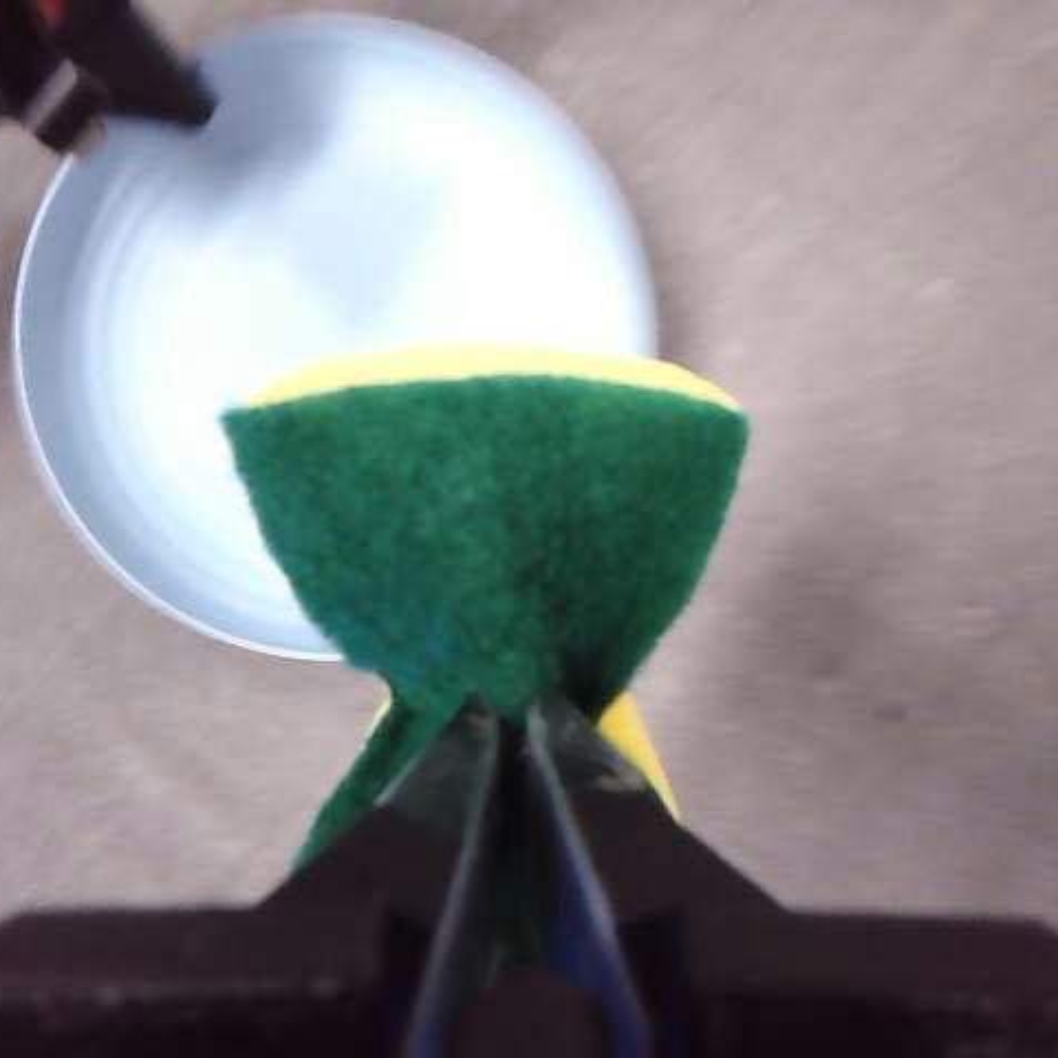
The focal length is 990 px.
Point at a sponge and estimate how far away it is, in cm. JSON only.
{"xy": [492, 519], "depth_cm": 12.9}
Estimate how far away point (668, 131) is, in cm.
41.8
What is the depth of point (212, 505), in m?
0.354
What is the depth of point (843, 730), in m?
0.328
